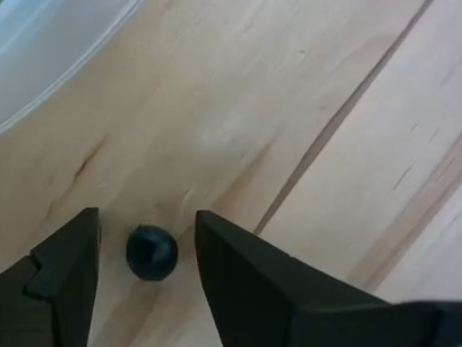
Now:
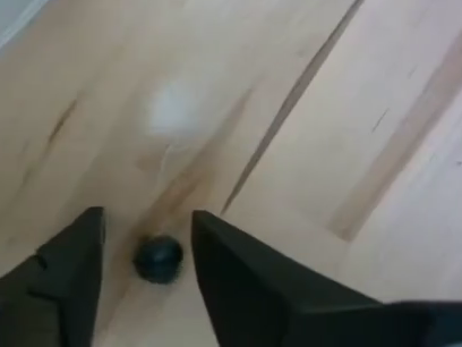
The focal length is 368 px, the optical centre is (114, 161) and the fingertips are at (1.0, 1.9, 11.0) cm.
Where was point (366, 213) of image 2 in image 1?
[387, 268]
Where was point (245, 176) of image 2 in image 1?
[261, 226]
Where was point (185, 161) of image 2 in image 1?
[204, 205]
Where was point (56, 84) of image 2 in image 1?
[84, 126]
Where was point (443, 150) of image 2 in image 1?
out of view
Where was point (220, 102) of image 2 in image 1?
[240, 152]
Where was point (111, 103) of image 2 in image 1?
[135, 147]
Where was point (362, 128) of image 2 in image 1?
[383, 186]
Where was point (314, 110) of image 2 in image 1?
[334, 165]
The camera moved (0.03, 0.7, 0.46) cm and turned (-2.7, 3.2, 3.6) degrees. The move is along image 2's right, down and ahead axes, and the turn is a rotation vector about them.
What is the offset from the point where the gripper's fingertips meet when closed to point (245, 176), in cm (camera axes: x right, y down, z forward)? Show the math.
Same point in image 1: (261, 226)
Lens distortion: small
Without the rotation = (261, 226) rotated by (2.7, -3.2, -3.6) degrees = (240, 199)
Disparity in y = 199 - 176 = 23 px
Pixels from centre = 199 - 161 = 38 px
Depth = (focal length * move down - pixels from centre * move ahead) / disparity = (368 * 0.7 - 38 * 0.46) / 23 = (257.6 - 17.48) / 23 = 240.12 / 23 = 10.4 cm
Right of the camera = (x - centre x) * depth / focal length = (245 - 114) * 10.4 / 368 = 3.7 cm
Down from the camera = (y - centre y) * depth / focal length = (176 - 161) * 10.4 / 368 = 0.4 cm
Offset = (right, down, depth) - fingertips = (3.7, 0.4, 10.4) - (1.0, 1.9, 11.0) = (2.7, -1.5, -0.6) cm
If I closed now, would that point be between the fingertips? maybe
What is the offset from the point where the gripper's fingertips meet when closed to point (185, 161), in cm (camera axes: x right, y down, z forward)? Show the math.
Same point in image 1: (204, 205)
Lens distortion: small
Without the rotation = (204, 205) rotated by (2.7, -3.2, -3.6) degrees = (184, 182)
Disparity in y = 182 - 161 = 21 px
Pixels from centre = 182 - 161 = 21 px
Depth = (focal length * move down - pixels from centre * move ahead) / disparity = (368 * 0.7 - 21 * 0.46) / 21 = (257.6 - 9.66) / 21 = 247.94 / 21 = 11.8 cm
Right of the camera = (x - centre x) * depth / focal length = (185 - 114) * 11.8 / 368 = 2.3 cm
Down from the camera = (y - centre y) * depth / focal length = (161 - 161) * 11.8 / 368 = 0.0 cm
Offset = (right, down, depth) - fingertips = (2.3, 0.0, 11.8) - (1.0, 1.9, 11.0) = (1.3, -1.9, 0.8) cm
If I closed now, would that point be between the fingertips? maybe
